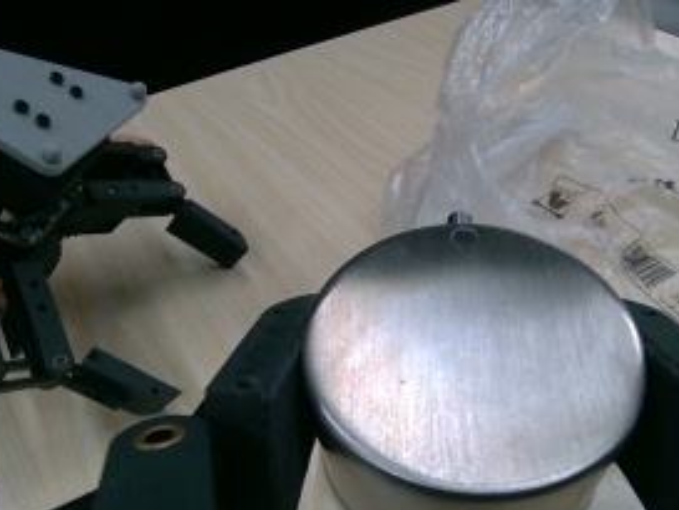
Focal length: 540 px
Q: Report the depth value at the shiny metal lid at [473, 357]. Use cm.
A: 7.5 cm.
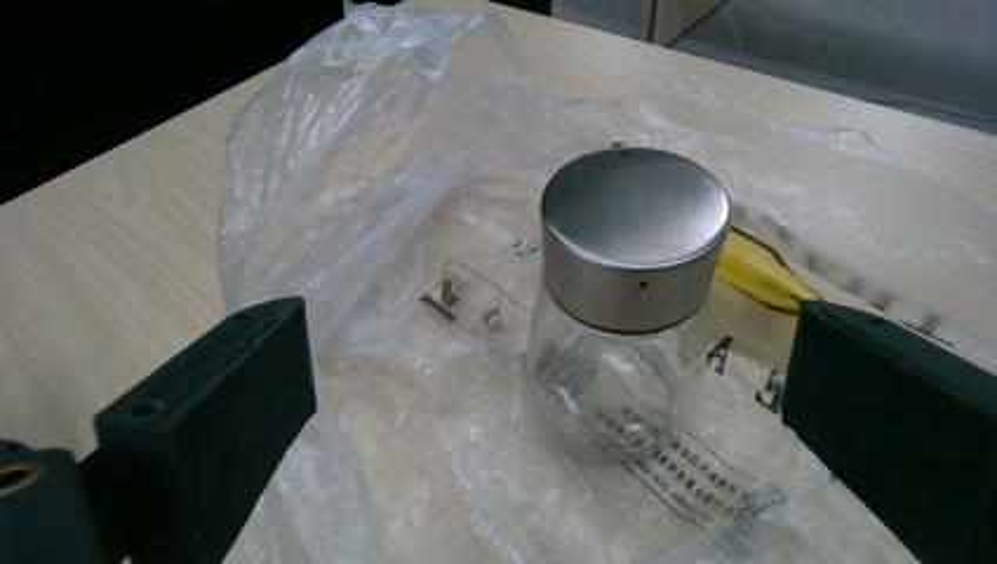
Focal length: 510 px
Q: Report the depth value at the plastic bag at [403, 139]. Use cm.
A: 26.2 cm.
